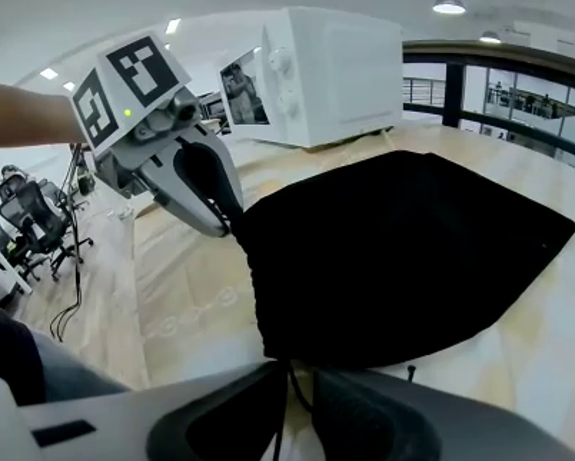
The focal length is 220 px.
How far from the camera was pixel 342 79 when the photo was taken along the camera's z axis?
34.8 centimetres

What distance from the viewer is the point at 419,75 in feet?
14.222

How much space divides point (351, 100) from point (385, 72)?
0.125 metres

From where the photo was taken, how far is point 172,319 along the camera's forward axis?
0.479ft

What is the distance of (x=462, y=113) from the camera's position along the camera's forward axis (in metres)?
0.541

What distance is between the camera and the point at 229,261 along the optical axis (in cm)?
19.0

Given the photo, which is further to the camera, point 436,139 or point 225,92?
point 225,92

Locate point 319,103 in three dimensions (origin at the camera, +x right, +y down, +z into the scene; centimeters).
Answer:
(5.3, -22.2, 35.2)

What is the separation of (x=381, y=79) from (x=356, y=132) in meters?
0.131

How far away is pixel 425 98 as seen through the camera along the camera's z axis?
4717 millimetres

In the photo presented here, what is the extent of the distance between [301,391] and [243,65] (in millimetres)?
589

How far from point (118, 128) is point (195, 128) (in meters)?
0.091

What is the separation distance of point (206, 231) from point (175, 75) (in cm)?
14.7

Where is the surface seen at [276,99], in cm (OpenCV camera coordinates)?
(-2.2, -24.5, 38.0)

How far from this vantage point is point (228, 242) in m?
0.214

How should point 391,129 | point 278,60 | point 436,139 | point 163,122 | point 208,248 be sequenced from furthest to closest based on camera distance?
1. point 391,129
2. point 436,139
3. point 278,60
4. point 208,248
5. point 163,122

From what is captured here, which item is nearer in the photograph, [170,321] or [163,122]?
[170,321]

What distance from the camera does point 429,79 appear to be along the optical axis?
4481mm

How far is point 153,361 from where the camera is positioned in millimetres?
119

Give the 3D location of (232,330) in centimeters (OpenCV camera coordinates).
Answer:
(-3.7, 6.5, 13.2)

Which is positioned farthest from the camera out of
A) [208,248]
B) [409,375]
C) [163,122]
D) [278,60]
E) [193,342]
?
[278,60]

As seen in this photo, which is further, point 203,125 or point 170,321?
point 203,125

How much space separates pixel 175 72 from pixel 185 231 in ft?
0.550
